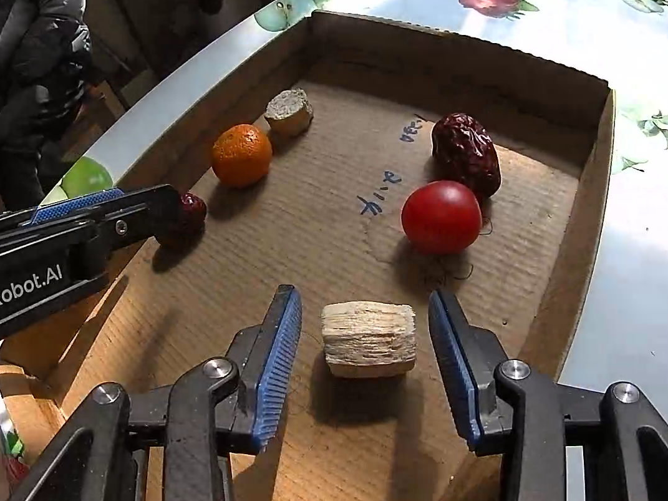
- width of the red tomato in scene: 3.2 centimeters
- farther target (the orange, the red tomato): the orange
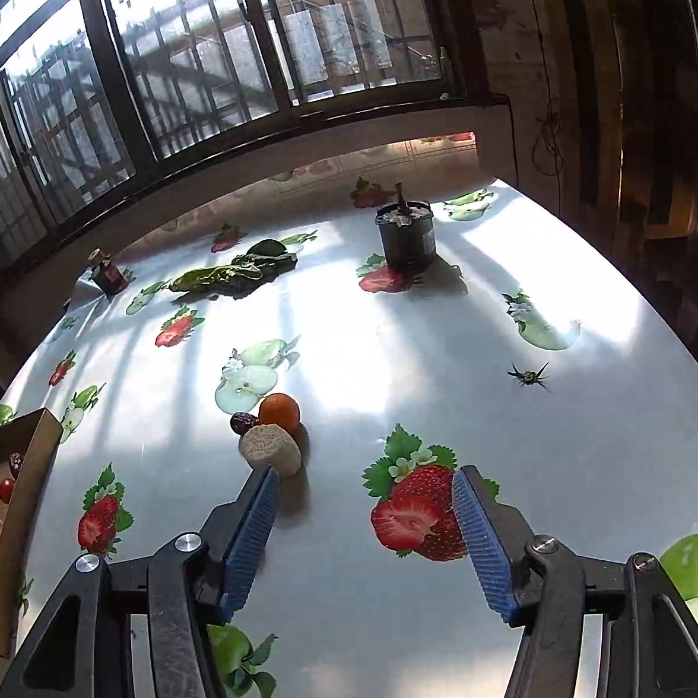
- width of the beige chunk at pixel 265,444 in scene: 3.9 centimeters
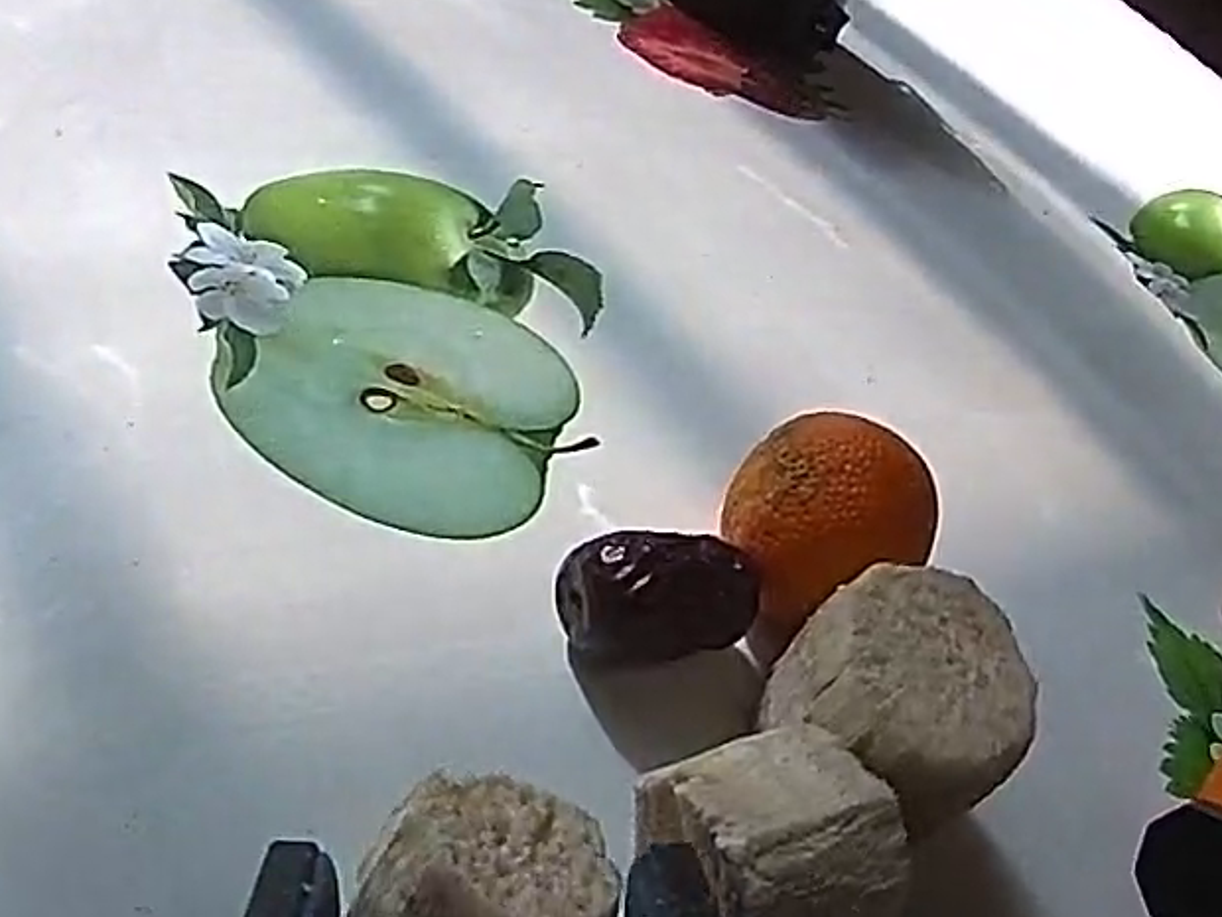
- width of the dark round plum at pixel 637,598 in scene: 1.7 centimeters
